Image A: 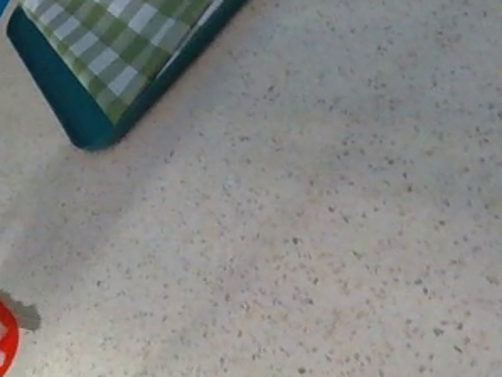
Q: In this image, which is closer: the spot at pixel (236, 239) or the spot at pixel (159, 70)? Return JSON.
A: {"answer": "spot at pixel (236, 239)"}
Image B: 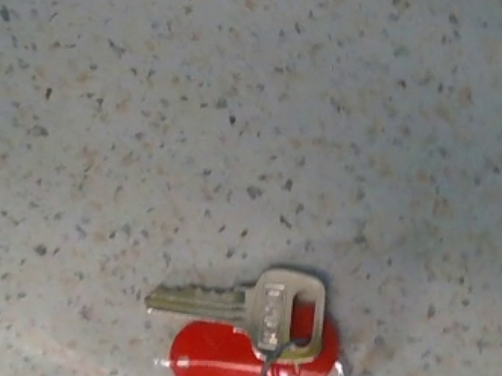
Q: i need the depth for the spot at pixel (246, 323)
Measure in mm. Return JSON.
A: {"answer_mm": 165}
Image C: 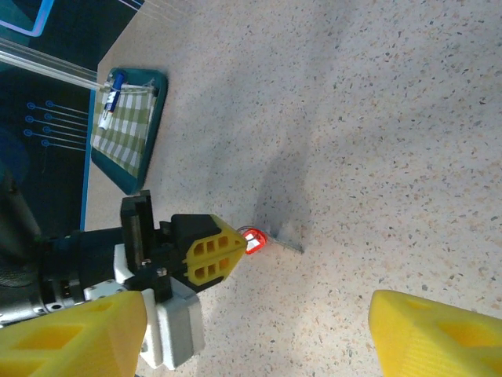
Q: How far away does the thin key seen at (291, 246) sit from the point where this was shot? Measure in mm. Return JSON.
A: {"answer_mm": 282}
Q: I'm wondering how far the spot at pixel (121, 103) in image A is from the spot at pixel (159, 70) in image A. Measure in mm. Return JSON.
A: {"answer_mm": 39}
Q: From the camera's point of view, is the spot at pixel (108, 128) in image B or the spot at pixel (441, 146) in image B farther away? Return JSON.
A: {"answer": "spot at pixel (108, 128) in image B"}
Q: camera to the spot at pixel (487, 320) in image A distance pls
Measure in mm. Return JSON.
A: {"answer_mm": 300}
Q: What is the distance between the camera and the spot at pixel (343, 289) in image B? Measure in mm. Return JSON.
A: {"answer_mm": 160}
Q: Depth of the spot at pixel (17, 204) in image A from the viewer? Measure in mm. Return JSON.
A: {"answer_mm": 559}
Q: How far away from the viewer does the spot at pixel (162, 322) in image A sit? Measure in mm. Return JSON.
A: {"answer_mm": 404}
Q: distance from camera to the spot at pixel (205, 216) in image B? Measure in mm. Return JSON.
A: {"answer_mm": 170}
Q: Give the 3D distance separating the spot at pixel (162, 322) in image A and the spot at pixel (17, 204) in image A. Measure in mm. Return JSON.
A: {"answer_mm": 225}
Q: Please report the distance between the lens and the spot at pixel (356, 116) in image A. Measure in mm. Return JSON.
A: {"answer_mm": 394}
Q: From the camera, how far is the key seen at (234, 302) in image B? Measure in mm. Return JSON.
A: {"answer_mm": 167}
